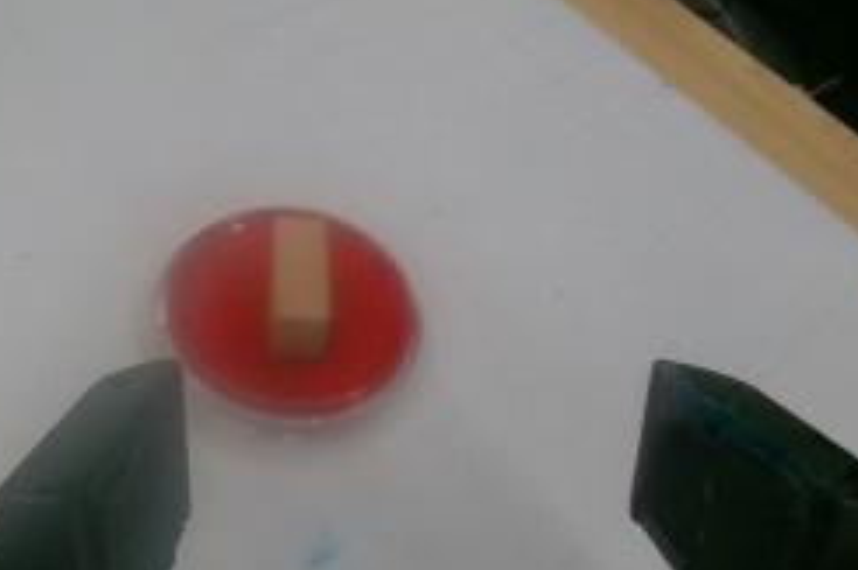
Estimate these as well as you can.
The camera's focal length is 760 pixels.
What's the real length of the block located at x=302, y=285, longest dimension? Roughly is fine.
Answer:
0.04 m
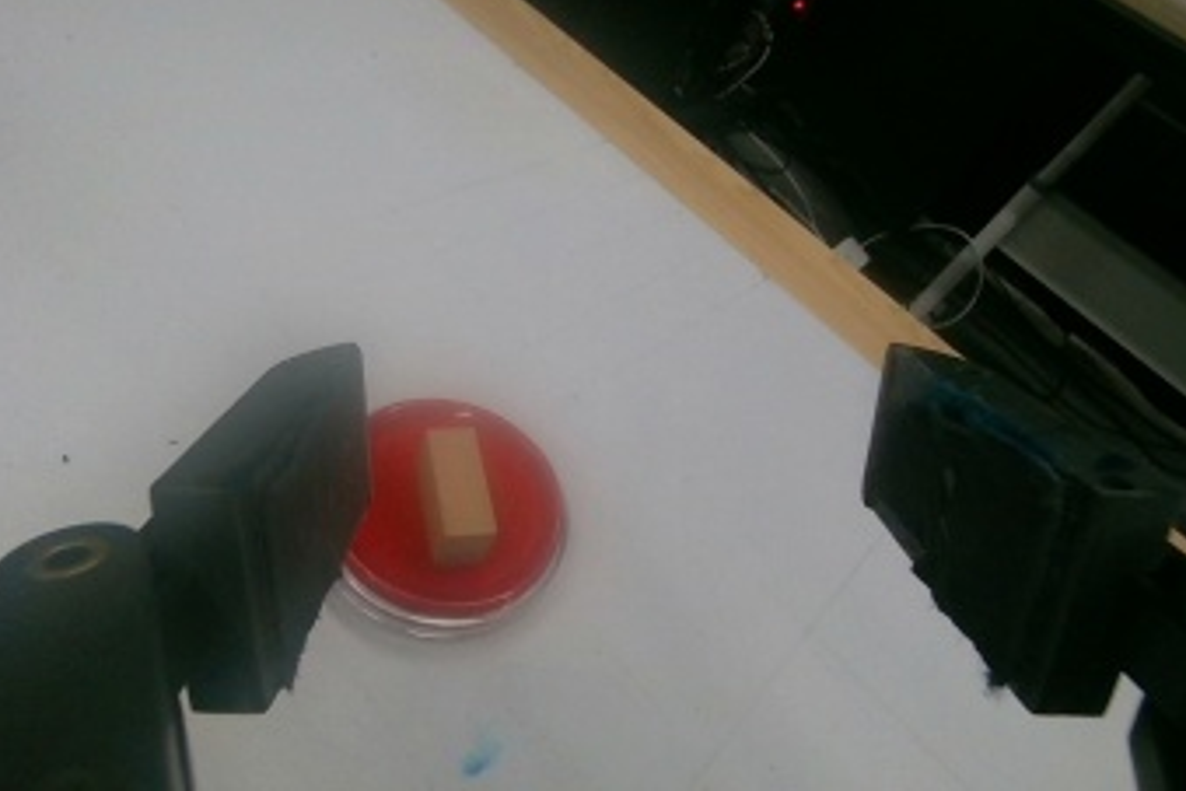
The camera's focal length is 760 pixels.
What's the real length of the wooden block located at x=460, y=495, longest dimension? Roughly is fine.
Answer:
0.04 m
